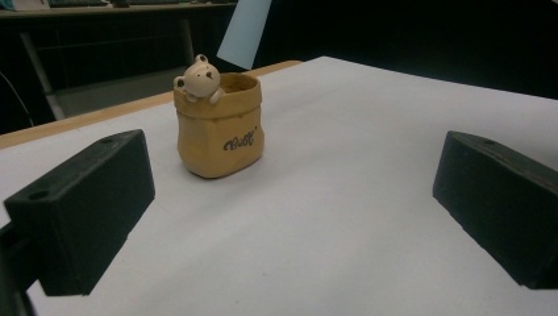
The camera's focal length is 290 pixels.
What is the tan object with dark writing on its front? It is a small pot shaped like a sack, with a bear figure on its rim.
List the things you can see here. Sack-shaped pot with a bear, white table, light blue strip, two dark gripper fingers
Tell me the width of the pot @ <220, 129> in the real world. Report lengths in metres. Maybe 0.071 m.
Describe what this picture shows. A tan, sack-shaped pot with a small bear figure on its rim sits on a white table between two dark gripper fingers.
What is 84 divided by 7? 12
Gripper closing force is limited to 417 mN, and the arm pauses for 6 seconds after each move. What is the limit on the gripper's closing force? 417 mN
